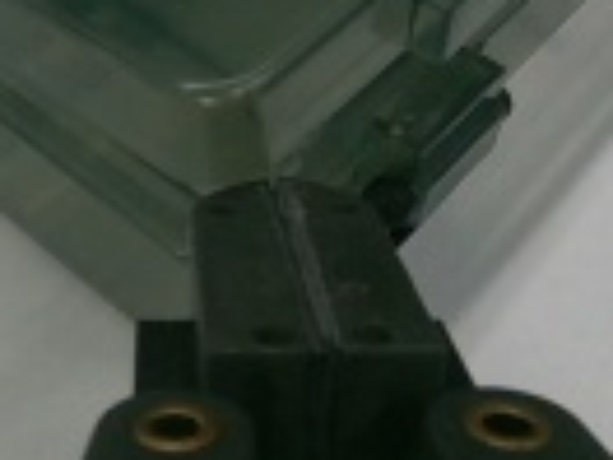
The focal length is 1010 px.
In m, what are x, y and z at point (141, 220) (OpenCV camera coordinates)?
(-0.019, -0.001, 0.113)

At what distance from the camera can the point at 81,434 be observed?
0.436ft

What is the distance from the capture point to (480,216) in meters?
0.16

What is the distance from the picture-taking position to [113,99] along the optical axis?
0.11 meters

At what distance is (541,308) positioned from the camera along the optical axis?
156 millimetres

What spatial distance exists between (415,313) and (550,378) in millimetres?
77

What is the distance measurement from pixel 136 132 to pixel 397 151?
36 millimetres

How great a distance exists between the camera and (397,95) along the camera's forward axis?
127 millimetres

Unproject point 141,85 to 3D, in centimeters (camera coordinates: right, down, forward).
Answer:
(-1.8, -1.5, 10.6)

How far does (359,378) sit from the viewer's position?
74 mm

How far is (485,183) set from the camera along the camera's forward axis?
168mm

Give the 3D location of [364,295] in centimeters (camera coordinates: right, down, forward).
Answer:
(0.4, 0.5, 8.0)

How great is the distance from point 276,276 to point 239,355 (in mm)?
11

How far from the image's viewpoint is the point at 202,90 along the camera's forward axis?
98 mm

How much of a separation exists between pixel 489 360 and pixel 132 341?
0.168 feet

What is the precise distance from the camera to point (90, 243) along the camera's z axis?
0.14m
